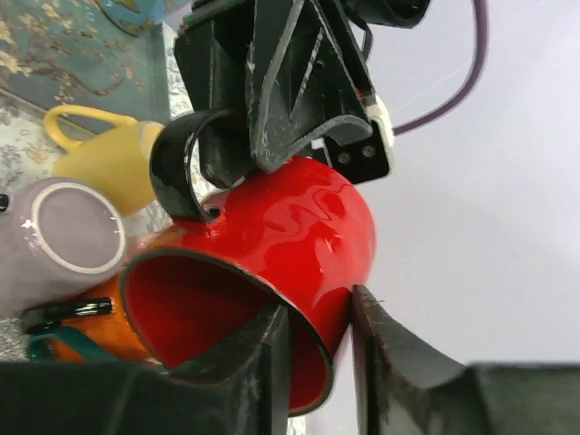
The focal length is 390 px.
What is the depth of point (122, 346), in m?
0.298
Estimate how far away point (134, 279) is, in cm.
13.4
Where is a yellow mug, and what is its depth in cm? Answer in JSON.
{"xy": [110, 160], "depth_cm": 34.2}
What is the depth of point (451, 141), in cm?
61.9
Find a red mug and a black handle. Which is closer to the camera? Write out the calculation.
Red mug: pixel (287, 237), depth ~ 13.0 cm
Black handle: pixel (45, 317), depth ~ 28.0 cm
Depths: 13.0 < 28.0
Answer: red mug
